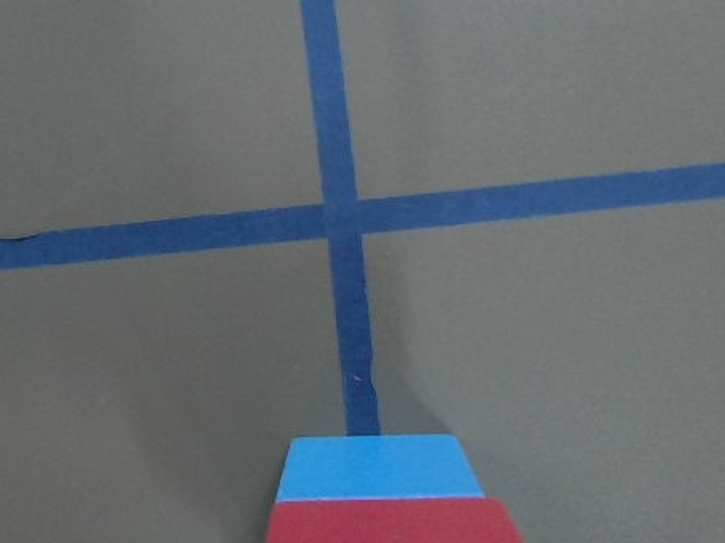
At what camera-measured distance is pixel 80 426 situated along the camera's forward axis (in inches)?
8.74

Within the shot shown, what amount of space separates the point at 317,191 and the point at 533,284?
0.069m

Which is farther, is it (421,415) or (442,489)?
(421,415)

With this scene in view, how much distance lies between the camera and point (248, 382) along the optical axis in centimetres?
22.2

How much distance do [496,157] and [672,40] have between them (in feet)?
0.201

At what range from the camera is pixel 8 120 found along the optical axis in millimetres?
215

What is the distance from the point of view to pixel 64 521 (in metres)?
0.224

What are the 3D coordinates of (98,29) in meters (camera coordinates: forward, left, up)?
(0.213, 0.078, 0.071)

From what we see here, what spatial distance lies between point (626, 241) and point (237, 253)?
4.51 inches

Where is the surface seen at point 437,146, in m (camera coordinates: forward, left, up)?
(0.218, -0.022, 0.037)

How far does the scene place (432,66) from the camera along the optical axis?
216 mm

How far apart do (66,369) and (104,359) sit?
12 millimetres

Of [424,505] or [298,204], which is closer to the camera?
[424,505]

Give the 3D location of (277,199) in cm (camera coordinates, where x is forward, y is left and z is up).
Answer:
(21.8, 2.5, 2.1)

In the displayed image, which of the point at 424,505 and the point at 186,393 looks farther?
the point at 186,393

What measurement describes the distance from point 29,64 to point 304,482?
143 mm

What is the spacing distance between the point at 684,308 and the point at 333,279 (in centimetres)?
10.3

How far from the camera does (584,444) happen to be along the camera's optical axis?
22.5 cm

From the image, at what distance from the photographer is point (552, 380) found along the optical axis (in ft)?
0.732

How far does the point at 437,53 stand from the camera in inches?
8.49

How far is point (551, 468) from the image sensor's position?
225 mm
